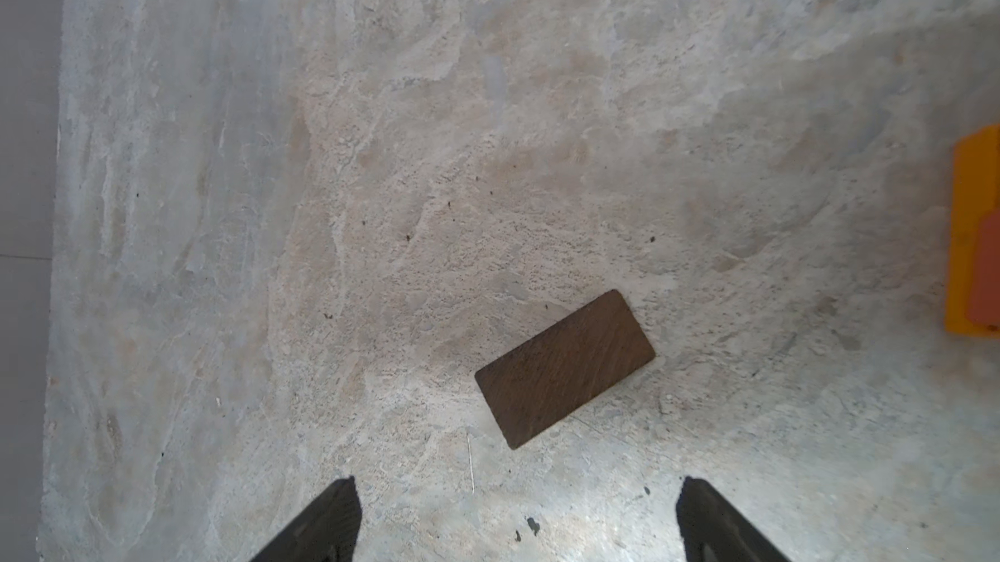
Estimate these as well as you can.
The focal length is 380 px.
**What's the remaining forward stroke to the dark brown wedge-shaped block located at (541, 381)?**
64 millimetres

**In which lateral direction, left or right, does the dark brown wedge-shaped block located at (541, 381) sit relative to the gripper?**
right

